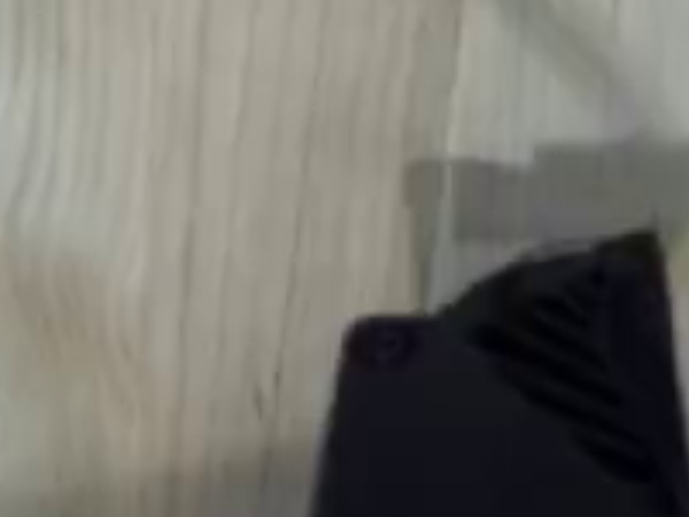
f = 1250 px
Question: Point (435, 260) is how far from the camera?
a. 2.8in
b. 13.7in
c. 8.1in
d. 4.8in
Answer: c. 8.1in

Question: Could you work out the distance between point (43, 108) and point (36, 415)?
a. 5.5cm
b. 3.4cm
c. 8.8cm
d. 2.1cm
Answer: a. 5.5cm

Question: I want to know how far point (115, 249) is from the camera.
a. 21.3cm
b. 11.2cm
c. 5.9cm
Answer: a. 21.3cm

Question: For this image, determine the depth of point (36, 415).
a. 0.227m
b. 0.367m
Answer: a. 0.227m

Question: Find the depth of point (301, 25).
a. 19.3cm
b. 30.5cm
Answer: a. 19.3cm

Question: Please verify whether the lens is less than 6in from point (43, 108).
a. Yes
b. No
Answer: b. No

